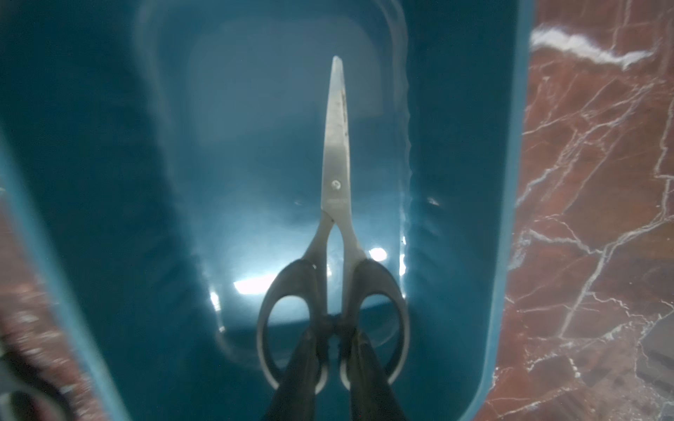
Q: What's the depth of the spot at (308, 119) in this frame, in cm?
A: about 13.7cm
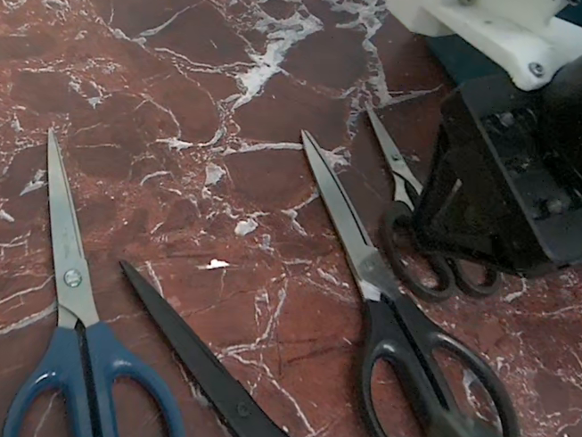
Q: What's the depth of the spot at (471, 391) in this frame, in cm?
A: about 30.9cm
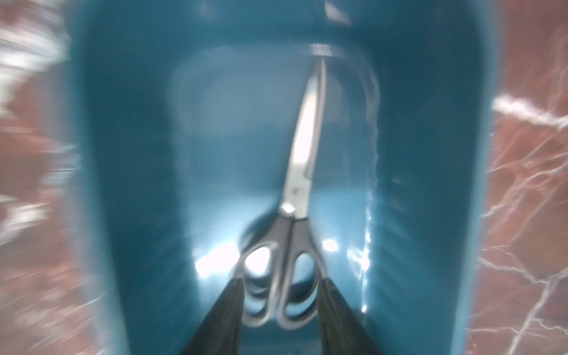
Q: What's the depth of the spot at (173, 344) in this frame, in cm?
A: about 12.5cm
